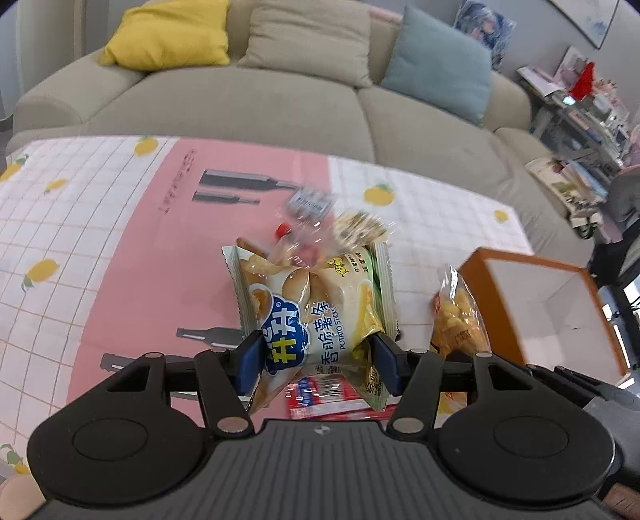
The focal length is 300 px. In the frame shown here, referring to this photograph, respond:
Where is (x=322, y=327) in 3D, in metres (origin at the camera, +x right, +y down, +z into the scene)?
(0.001, 0.027, 0.129)

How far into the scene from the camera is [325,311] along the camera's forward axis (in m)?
0.132

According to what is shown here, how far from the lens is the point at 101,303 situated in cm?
26.2

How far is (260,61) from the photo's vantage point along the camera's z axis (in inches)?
29.28

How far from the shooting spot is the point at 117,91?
0.578 meters

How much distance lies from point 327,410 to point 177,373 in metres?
0.197

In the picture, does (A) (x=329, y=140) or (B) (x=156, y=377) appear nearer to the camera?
(B) (x=156, y=377)

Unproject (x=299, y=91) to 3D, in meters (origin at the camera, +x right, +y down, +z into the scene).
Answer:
(-0.058, -0.470, 0.699)

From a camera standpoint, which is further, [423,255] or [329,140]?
[329,140]

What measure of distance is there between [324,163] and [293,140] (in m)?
0.094

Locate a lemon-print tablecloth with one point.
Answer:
[60, 208]

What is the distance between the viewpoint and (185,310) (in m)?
0.290

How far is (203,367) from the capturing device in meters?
0.086

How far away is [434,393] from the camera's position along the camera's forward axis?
72 millimetres

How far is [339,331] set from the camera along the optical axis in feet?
0.425

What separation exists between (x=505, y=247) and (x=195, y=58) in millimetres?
989

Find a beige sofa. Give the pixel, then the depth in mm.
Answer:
[248, 104], 600 mm

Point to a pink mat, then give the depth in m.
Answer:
(159, 248), 0.326 m

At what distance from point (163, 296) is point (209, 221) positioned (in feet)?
0.409

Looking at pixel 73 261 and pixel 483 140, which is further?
pixel 483 140
